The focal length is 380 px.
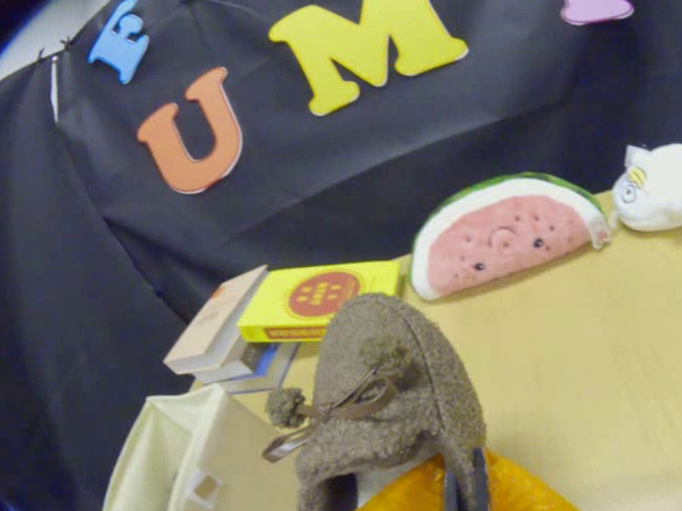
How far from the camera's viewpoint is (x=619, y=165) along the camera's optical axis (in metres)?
0.629

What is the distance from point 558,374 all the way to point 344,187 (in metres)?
0.659

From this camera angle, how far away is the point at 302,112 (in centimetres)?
79.4

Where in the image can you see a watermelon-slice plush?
[501, 239]

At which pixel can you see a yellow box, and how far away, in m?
(321, 302), 0.614 m

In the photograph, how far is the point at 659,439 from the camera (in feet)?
0.593

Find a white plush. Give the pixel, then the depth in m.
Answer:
(675, 187), 0.342 m

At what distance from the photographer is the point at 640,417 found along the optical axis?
21.1 centimetres

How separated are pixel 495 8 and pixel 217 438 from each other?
904mm

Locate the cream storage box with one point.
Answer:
(176,483)

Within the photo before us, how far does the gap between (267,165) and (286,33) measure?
37.0cm

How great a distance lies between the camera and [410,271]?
0.580 metres

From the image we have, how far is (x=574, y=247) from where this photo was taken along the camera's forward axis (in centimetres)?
46.5

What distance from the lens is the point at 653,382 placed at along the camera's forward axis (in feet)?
0.760

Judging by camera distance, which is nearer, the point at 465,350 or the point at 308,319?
the point at 465,350

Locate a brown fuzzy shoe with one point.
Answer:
[390, 389]

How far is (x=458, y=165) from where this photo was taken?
0.752 m

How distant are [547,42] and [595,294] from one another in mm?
593

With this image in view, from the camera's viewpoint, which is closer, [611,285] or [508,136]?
[611,285]

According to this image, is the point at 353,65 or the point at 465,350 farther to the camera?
the point at 353,65

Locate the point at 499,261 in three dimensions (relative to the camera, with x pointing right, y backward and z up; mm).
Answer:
(221, -495, -9)

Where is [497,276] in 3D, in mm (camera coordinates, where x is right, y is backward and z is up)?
(229, -514, -35)
